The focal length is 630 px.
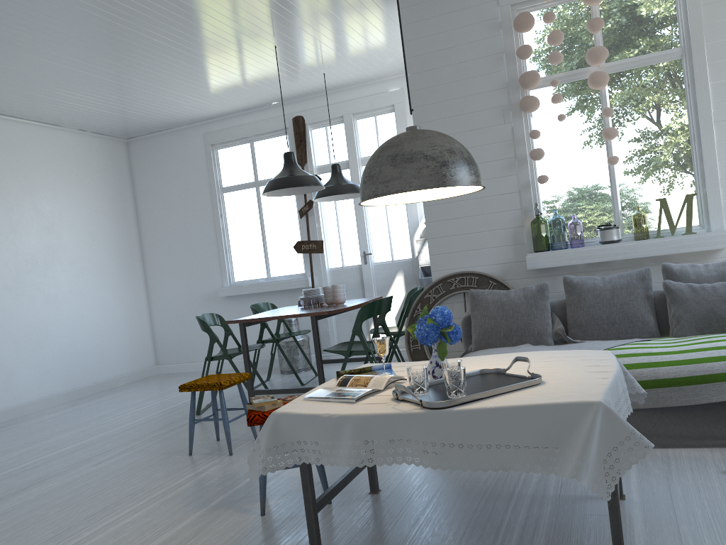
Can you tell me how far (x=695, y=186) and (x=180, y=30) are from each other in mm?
4687

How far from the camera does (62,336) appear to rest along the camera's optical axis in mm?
8253

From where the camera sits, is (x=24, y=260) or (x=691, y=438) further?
(x=24, y=260)

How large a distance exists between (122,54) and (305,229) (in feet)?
10.9

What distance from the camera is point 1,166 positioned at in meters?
7.67

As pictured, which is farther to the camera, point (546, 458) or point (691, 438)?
point (691, 438)

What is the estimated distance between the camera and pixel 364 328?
856cm

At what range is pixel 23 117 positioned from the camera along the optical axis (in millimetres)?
7948

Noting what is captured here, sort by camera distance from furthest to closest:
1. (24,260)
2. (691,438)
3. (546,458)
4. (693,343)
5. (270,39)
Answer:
(24,260) > (270,39) > (693,343) > (691,438) > (546,458)

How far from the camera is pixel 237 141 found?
9.05 m

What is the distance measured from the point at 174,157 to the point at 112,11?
4232mm

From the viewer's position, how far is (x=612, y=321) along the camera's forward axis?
4597 millimetres

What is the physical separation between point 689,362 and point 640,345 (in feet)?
1.40

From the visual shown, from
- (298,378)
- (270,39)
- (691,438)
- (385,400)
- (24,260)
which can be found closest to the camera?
(385,400)

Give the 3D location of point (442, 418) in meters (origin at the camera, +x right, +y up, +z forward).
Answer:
(0.30, -0.52, 2.42)

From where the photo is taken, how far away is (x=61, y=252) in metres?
8.37

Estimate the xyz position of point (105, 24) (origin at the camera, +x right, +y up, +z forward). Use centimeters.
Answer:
(-226, 228, 553)

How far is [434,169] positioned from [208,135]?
718cm

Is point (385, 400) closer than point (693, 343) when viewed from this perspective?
Yes

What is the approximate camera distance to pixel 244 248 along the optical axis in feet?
30.2

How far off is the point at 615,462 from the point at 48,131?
330 inches

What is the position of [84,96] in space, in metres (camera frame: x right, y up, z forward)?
(-3.29, 2.21, 7.41)

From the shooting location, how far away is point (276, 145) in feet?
29.1
